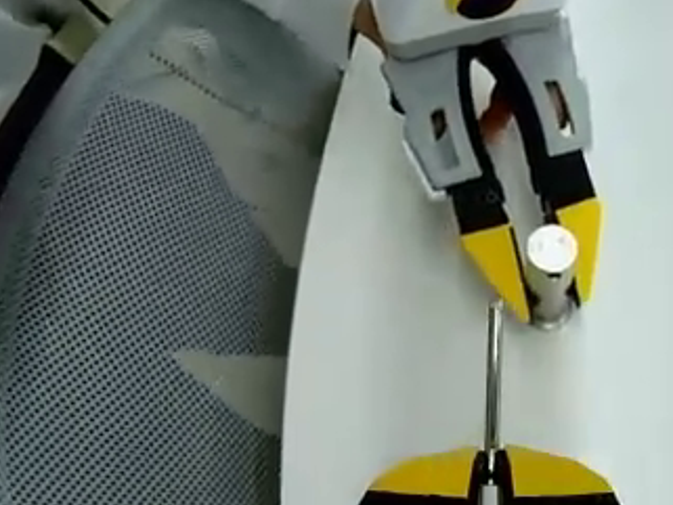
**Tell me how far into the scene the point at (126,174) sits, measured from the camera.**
Roughly 9.5 in

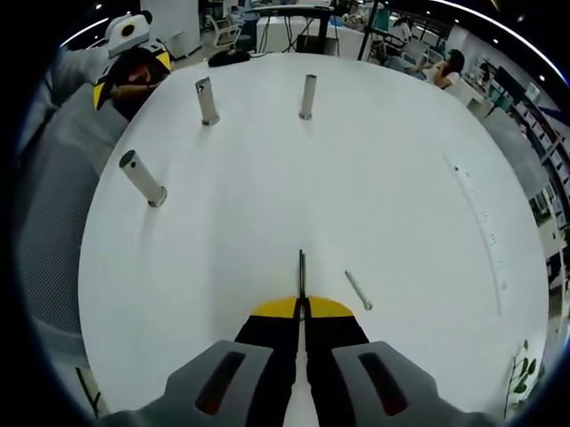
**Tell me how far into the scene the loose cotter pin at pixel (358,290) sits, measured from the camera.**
Roughly 5.5 in

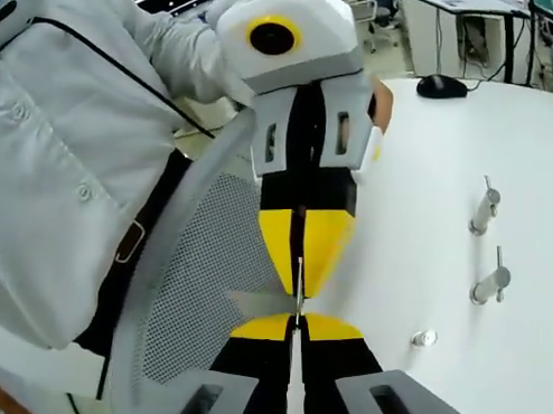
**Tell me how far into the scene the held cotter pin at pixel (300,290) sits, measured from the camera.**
Roughly 4.6 in

